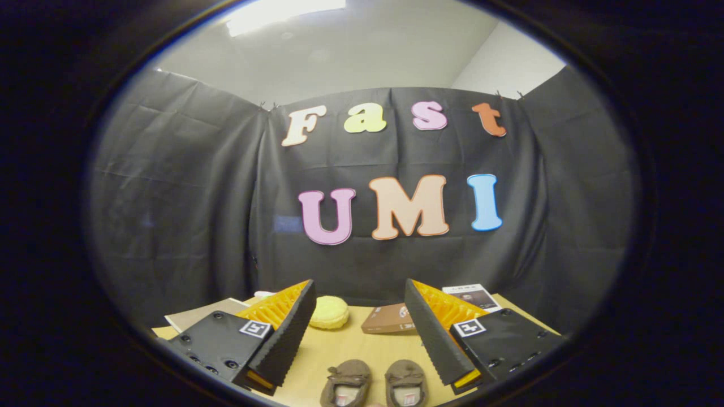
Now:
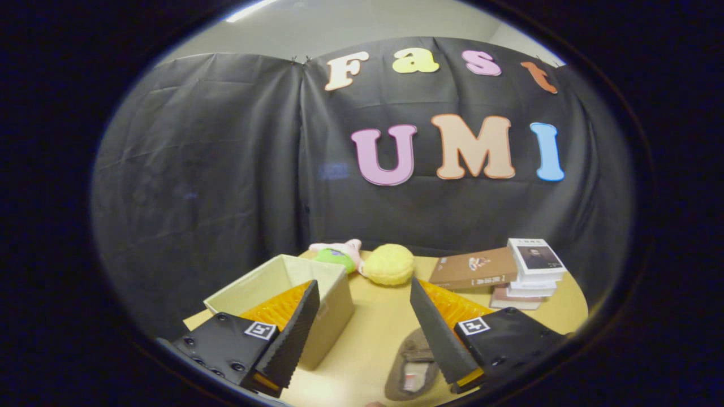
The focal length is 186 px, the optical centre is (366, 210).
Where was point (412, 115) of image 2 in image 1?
[353, 178]
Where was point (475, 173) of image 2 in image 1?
[408, 233]
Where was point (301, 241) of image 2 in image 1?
[249, 289]
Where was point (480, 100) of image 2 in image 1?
[419, 158]
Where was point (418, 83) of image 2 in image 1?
[363, 144]
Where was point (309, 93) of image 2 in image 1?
[268, 145]
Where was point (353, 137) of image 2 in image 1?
[299, 197]
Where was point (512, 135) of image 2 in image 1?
[446, 192]
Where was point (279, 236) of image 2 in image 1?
[229, 281]
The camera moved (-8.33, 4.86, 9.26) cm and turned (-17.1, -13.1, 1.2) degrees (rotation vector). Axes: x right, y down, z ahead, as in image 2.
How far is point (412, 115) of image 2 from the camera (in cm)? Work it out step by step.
Match in image 1: (353, 178)
Lens distortion: too large to triangulate
Estimated depth ≈ 73.5 cm
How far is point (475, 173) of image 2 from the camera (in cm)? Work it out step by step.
Match in image 1: (408, 233)
Lens distortion: too large to triangulate
Estimated depth ≈ 67.9 cm
